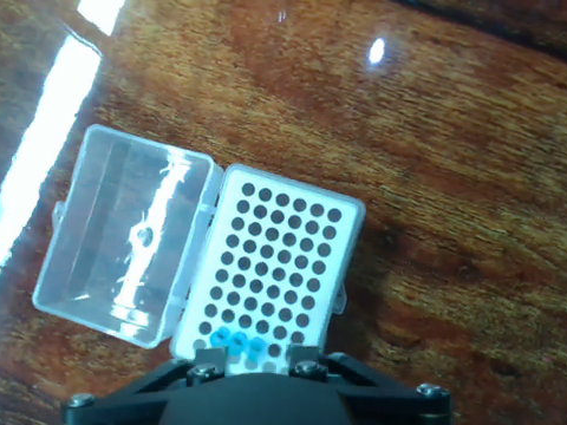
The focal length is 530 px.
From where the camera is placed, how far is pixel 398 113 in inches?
14.79

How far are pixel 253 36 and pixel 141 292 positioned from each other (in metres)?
0.197

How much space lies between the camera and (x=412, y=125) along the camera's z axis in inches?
14.78

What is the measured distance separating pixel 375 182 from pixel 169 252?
15.1 cm

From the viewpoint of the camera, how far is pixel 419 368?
0.370 meters

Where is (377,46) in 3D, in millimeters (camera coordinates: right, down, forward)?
(66, -117, 377)

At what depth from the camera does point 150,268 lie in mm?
367

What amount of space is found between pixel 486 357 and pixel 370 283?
0.301ft

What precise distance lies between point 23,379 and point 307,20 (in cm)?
32.2

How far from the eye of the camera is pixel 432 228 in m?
0.373

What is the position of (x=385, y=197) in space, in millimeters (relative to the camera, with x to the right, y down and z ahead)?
(71, -10, 374)

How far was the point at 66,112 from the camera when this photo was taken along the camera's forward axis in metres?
0.376

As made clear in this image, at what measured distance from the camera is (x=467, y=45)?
377mm

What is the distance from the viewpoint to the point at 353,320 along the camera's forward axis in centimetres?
37.1

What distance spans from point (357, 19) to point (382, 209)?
135 mm

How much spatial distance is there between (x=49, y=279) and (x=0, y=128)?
0.115 m

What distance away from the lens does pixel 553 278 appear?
0.372 m

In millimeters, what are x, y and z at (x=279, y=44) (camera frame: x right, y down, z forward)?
(-3, -119, 378)
